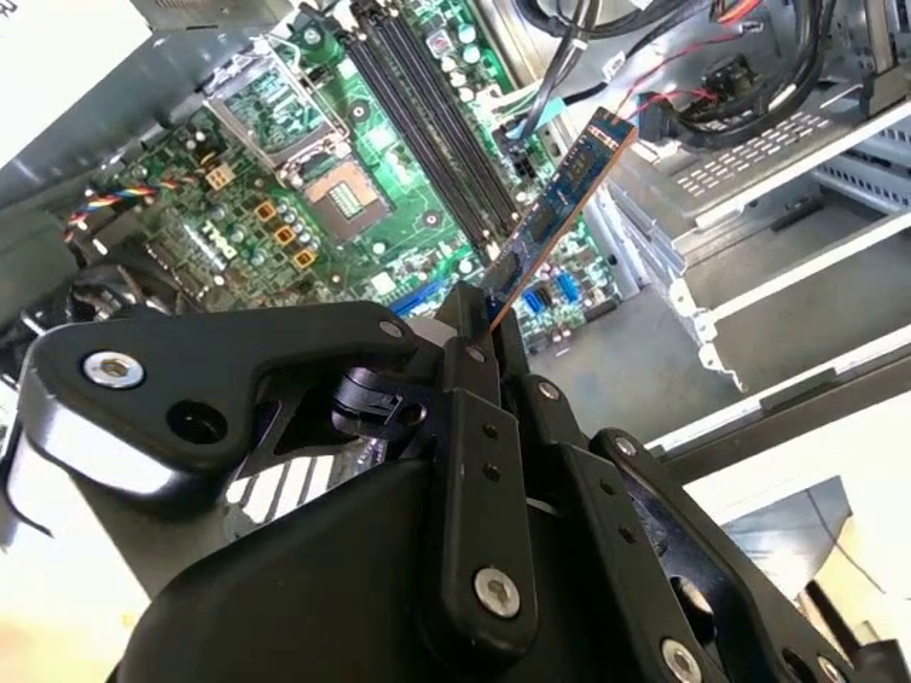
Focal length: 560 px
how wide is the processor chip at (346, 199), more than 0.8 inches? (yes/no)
Yes.
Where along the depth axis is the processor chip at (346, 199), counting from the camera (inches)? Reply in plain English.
The depth of the processor chip at (346, 199) is 13.6 inches.
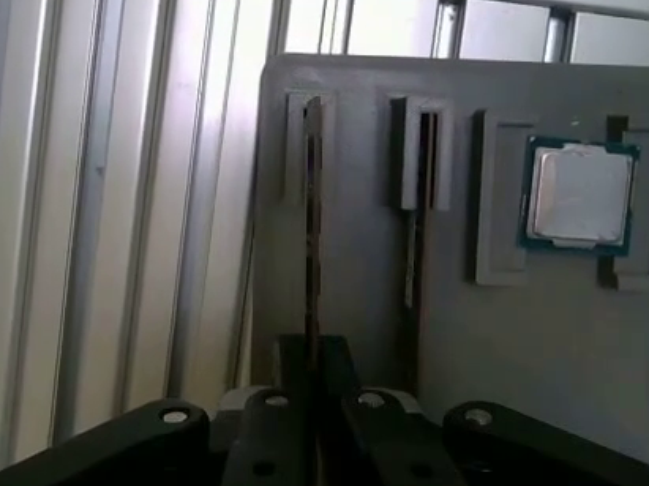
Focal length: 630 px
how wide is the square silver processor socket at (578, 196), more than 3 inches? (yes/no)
No.
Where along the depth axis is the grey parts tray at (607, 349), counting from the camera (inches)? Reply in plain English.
The depth of the grey parts tray at (607, 349) is 8.5 inches.
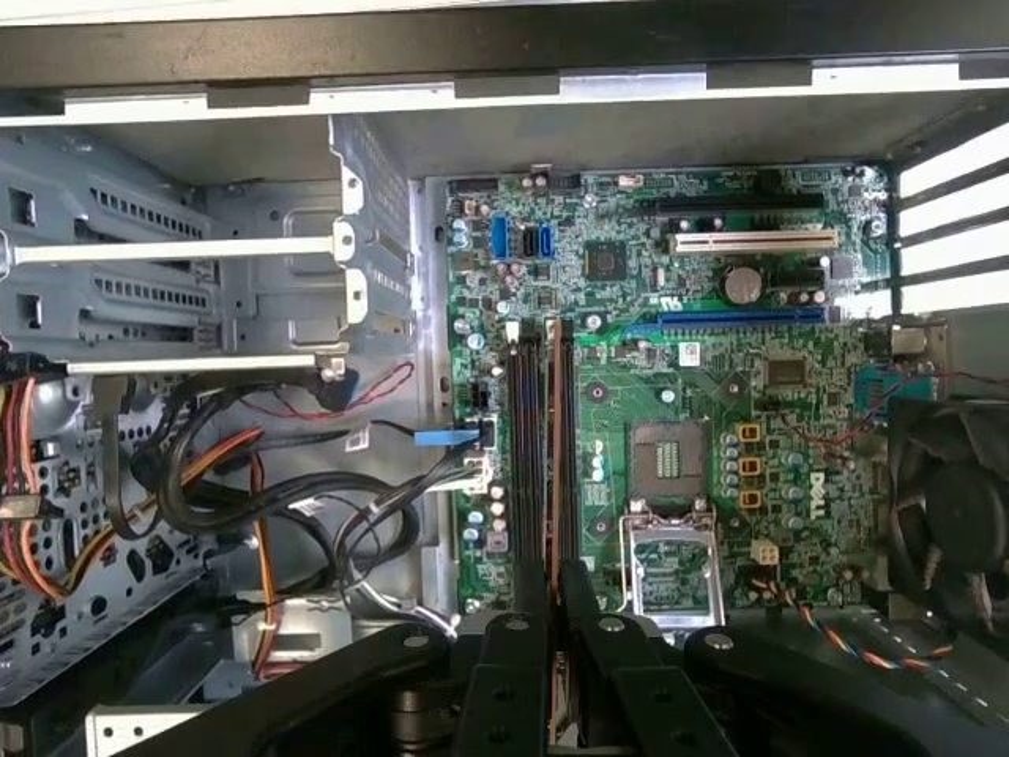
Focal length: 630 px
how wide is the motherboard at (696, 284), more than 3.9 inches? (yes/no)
Yes.
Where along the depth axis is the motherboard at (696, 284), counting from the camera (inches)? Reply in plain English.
The depth of the motherboard at (696, 284) is 13.5 inches.
